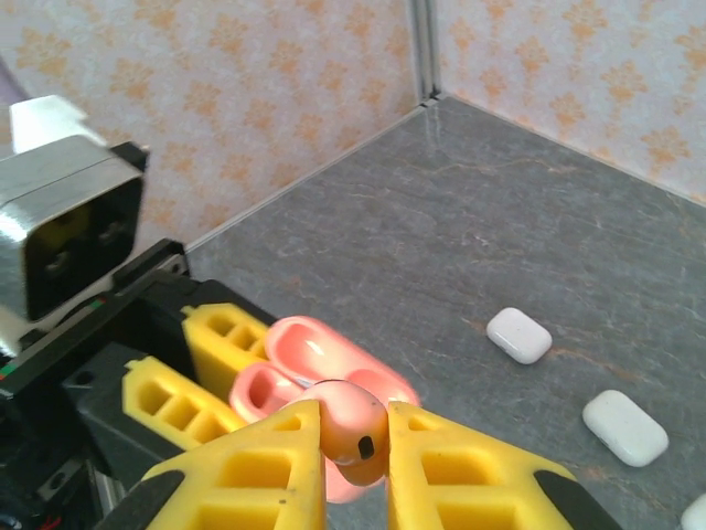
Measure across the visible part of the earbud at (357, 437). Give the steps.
Physical span ≈ 2.3 cm
Edges: (328, 381), (379, 478)
Span in pixels = √((379 − 328)² + (478 − 381)²) = 110 px
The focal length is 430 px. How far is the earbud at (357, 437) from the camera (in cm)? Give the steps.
Distance from the camera = focal length × physical span ÷ span in pixels = 430 × 2.3 ÷ 110 = 9.0 cm
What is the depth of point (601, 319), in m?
0.444
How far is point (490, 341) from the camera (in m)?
0.454
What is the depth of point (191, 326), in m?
0.161
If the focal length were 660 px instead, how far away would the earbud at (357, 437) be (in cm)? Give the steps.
Distance from the camera = focal length × physical span ÷ span in pixels = 660 × 2.3 ÷ 110 = 13.8 cm
